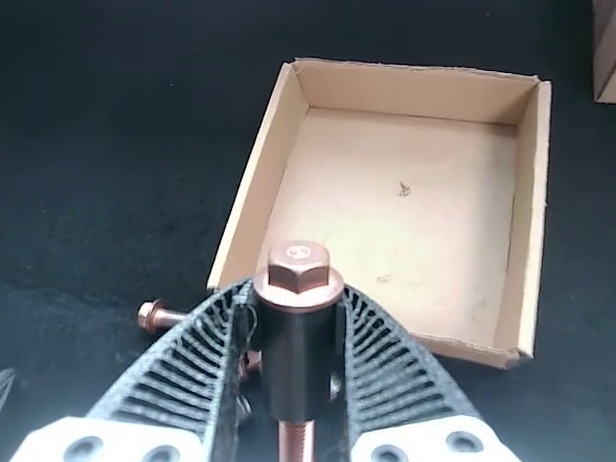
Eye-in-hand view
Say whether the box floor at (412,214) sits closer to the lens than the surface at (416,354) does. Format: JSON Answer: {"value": false}
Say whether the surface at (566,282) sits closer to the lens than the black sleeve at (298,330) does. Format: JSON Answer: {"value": false}
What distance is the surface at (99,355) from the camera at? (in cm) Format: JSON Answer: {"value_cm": 28.1}
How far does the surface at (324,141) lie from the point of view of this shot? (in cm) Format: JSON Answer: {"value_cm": 31.0}
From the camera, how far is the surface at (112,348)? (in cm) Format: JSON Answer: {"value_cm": 28.2}
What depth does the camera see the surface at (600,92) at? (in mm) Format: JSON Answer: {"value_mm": 287}
